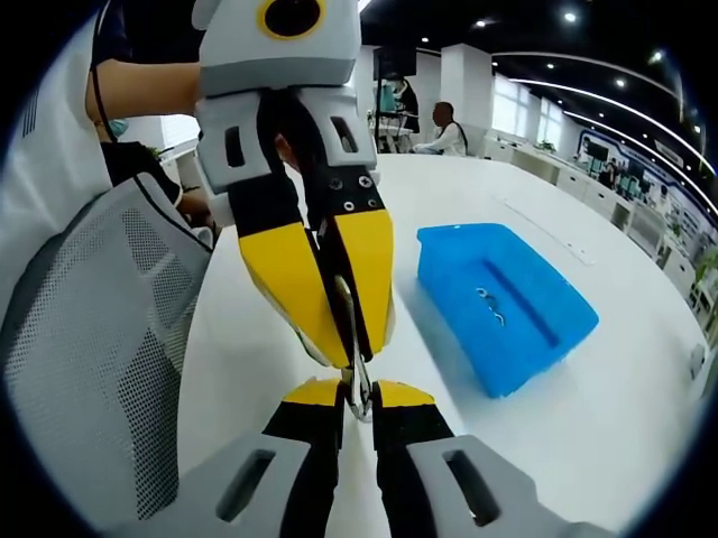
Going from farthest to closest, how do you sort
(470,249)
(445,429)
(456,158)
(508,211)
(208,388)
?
(456,158) > (508,211) > (470,249) > (208,388) > (445,429)

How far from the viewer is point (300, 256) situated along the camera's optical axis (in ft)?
0.23

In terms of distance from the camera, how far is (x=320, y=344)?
70 mm

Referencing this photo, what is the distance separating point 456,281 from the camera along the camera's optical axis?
0.18 m

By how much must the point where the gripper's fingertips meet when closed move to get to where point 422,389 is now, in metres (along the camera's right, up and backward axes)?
(0.040, -0.022, -0.028)

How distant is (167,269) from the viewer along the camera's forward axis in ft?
0.72

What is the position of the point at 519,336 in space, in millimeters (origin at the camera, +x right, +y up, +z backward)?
(149, -59, -181)

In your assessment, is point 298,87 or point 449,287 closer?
point 298,87

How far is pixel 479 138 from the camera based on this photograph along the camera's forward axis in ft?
7.06

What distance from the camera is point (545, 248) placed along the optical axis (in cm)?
31.3

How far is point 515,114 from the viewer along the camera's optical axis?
11.783ft

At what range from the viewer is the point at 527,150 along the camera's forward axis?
2.23 meters

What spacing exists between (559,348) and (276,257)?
175 millimetres

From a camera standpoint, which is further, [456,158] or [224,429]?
[456,158]

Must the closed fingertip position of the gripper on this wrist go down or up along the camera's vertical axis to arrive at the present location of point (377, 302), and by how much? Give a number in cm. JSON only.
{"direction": "up", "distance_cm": 5.3}

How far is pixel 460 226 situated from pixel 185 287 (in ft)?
1.11

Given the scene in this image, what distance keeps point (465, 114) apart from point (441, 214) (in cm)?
413.5

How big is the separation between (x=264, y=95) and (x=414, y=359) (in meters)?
0.20

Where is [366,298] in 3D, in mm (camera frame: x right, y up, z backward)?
(2, -8, -76)

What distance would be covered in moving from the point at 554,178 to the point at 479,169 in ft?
8.82

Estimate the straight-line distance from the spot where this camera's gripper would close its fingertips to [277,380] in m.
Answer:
0.07

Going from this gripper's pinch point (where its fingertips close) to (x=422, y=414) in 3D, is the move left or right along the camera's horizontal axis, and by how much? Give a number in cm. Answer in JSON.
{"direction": "right", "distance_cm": 1.9}

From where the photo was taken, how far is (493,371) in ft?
0.45

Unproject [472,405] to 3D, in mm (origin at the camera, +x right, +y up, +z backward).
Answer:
(81, -95, -140)

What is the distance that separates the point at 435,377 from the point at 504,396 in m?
0.06

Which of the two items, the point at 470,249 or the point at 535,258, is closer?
the point at 535,258

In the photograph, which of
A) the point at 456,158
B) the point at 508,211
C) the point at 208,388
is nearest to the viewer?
the point at 208,388
